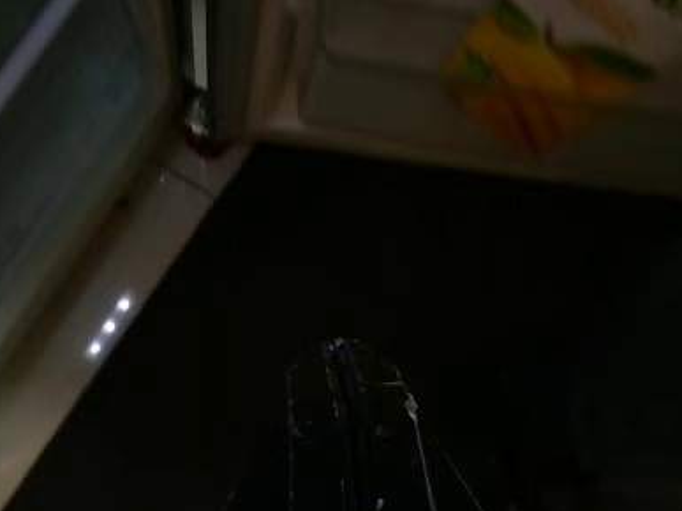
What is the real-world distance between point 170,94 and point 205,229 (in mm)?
128

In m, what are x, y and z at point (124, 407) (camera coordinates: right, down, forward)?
(-0.192, 0.134, 0.621)

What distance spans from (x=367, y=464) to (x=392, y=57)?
303 mm

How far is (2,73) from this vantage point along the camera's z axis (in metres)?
0.376

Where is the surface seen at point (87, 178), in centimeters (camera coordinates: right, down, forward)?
(-20.5, -6.3, 56.9)

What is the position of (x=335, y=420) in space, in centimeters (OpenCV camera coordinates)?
(-0.1, 1.9, 8.5)

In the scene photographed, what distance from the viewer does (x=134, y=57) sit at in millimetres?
535

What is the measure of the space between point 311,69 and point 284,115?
0.232m

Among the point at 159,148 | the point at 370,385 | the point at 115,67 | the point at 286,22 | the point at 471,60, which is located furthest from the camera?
the point at 159,148

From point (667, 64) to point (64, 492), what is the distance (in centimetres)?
55.4

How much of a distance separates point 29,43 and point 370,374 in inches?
14.19

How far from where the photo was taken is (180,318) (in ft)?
2.105

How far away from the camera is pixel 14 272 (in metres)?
0.536

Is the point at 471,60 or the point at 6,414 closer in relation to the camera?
the point at 471,60

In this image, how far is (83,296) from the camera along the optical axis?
2.056 feet

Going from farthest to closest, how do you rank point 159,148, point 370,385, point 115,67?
1. point 159,148
2. point 115,67
3. point 370,385

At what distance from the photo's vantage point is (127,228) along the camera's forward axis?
25.24 inches

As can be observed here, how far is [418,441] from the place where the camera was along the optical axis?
8.2cm

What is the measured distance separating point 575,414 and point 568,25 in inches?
18.96

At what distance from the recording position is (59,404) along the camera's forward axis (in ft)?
2.002

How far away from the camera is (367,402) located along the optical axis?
0.087 metres

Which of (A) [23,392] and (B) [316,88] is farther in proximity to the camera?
(A) [23,392]

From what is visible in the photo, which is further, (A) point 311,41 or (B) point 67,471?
(B) point 67,471
